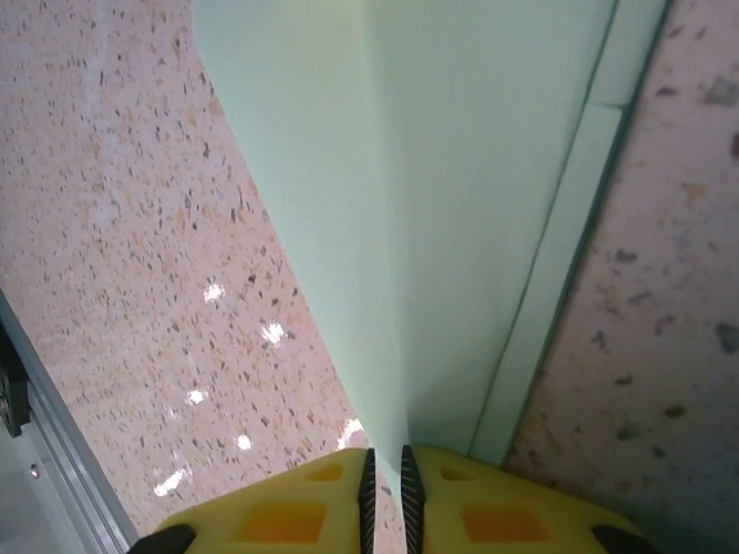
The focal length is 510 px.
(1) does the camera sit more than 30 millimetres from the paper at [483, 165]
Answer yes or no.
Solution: Yes
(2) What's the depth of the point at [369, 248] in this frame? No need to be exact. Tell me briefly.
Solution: From where the picture was taken, the point at [369, 248] is about 9 centimetres away.
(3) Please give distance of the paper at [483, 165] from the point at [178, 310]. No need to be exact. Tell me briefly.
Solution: Straight-line distance, the paper at [483, 165] to the point at [178, 310]: 11 centimetres.
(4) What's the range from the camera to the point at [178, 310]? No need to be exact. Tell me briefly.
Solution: From the viewpoint of this photo, the point at [178, 310] is 15 centimetres away.
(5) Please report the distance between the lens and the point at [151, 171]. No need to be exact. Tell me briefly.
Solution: The point at [151, 171] sits 14 centimetres from the camera.
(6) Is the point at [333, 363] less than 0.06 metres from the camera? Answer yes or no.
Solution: No
